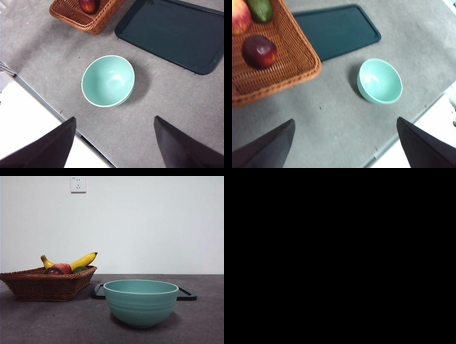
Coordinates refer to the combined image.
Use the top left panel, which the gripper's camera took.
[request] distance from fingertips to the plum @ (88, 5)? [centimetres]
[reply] 43.6 cm
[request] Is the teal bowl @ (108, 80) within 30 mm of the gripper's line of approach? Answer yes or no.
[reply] no
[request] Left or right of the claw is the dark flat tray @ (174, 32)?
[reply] right
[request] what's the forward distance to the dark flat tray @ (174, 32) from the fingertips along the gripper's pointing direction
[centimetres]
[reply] 30.3 cm
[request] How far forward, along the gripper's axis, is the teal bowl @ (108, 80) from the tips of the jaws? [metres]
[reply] 0.260 m
